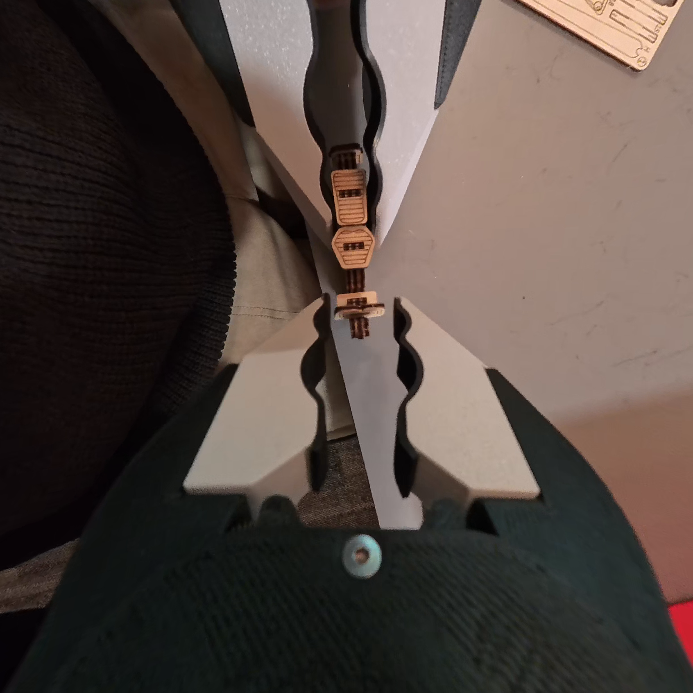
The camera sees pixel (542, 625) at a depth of 4.4 centimeters.
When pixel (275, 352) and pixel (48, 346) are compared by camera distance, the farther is pixel (48, 346).
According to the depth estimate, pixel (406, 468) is 7.6 centimeters from the camera.
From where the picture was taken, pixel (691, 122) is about 16.4 centimeters away.
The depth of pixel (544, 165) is 17.1 centimeters.
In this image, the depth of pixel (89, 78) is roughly 16.8 centimeters.
